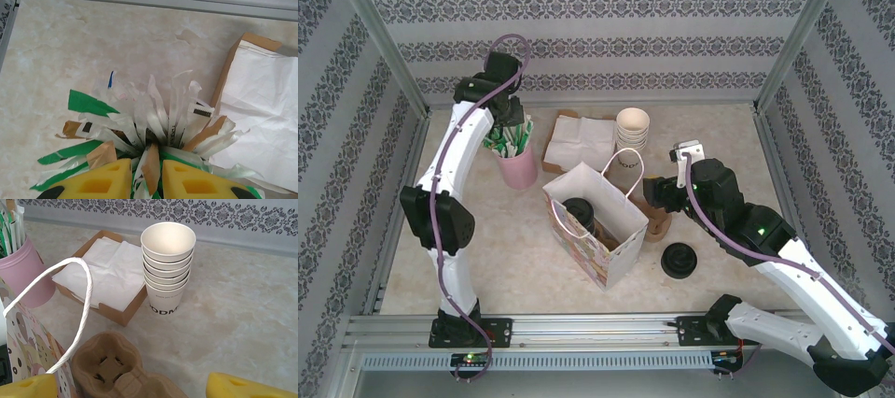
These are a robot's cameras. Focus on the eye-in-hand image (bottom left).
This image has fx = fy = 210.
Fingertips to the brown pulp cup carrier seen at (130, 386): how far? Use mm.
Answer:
roughly 243 millimetres
